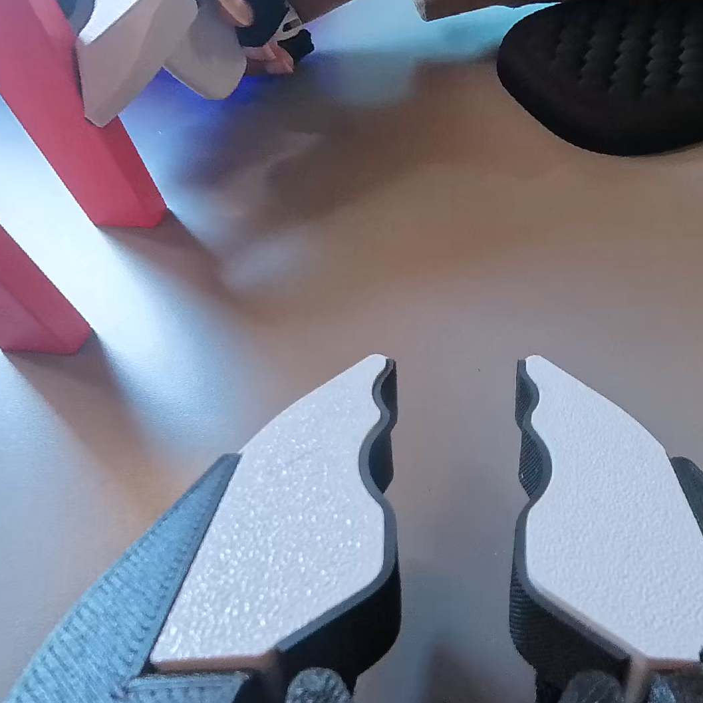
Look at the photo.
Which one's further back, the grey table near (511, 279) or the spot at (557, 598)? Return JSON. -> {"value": "grey table near (511, 279)"}
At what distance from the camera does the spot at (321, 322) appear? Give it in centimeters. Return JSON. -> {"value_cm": 21.5}
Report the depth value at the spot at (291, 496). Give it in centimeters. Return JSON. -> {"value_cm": 8.7}
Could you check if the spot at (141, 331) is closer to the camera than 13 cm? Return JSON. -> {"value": false}
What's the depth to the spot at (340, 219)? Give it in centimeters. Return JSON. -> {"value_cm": 25.0}
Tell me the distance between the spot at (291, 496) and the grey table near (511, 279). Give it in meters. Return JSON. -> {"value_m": 0.157}
